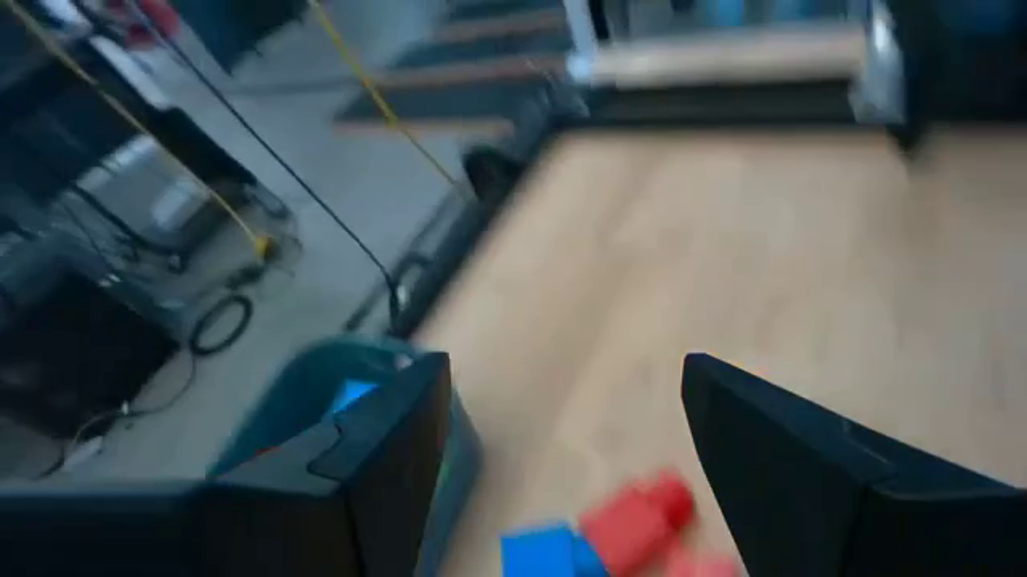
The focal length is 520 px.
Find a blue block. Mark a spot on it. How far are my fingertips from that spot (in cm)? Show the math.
Where the fingertips would meet: pixel (566, 384), depth ≈ 11.0 cm
Blue block: pixel (536, 547), depth ≈ 26.6 cm
Forward = object depth - fingertip depth = 26.6 - 11.0 = 15.6 cm
Right of the fingertips ≈ 0.0 cm
Down from the fingertips ≈ 11.1 cm
Straight-line distance = sqrt(forward^2 + right^2 + down^2) = sqrt(15.6^2 + 0.0^2 + 11.1^2) = 19.1 cm
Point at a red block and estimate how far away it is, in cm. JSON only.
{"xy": [626, 528], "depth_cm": 25.6}
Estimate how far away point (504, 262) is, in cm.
46.7
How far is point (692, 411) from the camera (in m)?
0.103
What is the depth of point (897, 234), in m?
0.343
